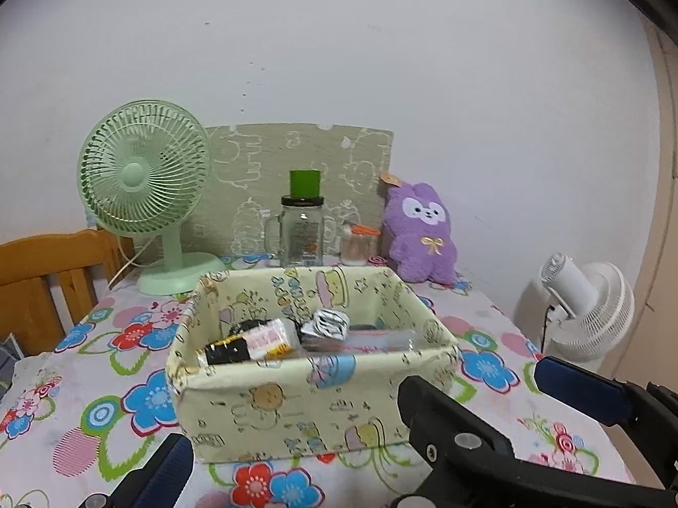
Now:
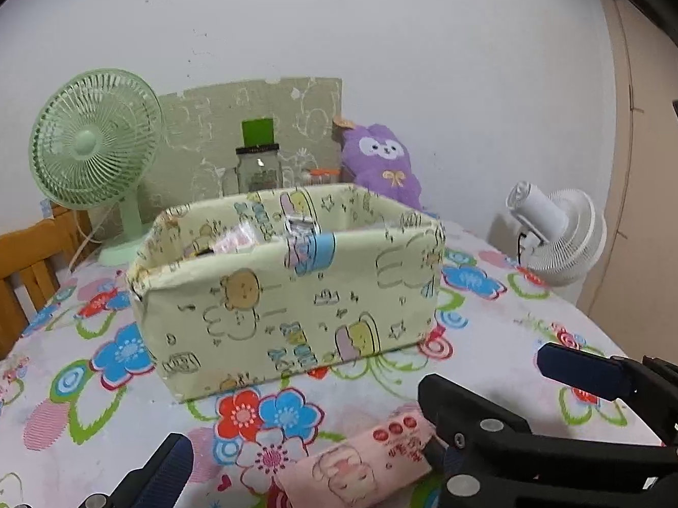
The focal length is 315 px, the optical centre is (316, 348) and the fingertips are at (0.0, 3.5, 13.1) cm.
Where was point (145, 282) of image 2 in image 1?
[183, 380]
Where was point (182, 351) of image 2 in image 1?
[210, 433]
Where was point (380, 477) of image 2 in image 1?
out of view
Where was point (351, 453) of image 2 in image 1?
out of view
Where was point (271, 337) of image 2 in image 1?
[288, 430]
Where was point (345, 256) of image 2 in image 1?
[363, 374]
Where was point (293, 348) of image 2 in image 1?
[306, 439]
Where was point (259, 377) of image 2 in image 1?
[274, 456]
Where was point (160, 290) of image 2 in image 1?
[196, 389]
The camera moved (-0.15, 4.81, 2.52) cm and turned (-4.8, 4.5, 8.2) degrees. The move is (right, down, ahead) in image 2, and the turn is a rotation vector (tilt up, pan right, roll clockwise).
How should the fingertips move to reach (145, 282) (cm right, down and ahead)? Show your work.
Same point in image 1: (183, 380)
Lens distortion: too large to triangulate
Depth by eye ≈ 13.5 cm
Right of the camera ≈ -8.4 cm
Down from the camera ≈ -3.2 cm
From the fingertips = (right, down, depth) - fingertips = (-8.4, -3.2, 13.5) - (0.0, 3.5, 13.1) = (-8.4, -6.7, 0.4) cm
Between the fingers? no
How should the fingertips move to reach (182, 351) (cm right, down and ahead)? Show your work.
Same point in image 1: (210, 433)
Lens distortion: too large to triangulate
Depth by eye ≈ 16.7 cm
Right of the camera ≈ -7.6 cm
Down from the camera ≈ 0.2 cm
From the fingertips = (right, down, depth) - fingertips = (-7.6, 0.2, 16.7) - (0.0, 3.5, 13.1) = (-7.6, -3.3, 3.6) cm
Between the fingers? no
